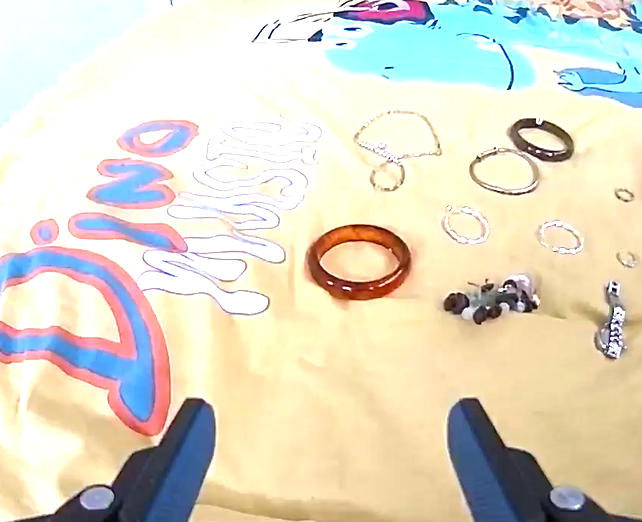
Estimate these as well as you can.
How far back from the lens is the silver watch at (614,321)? about 28.2 centimeters
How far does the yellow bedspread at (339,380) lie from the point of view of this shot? about 27.0 centimeters
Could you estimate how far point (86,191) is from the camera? about 44.9 centimeters
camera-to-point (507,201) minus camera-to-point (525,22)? about -39.4 centimeters
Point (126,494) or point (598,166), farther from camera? point (598,166)
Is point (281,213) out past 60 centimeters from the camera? nope
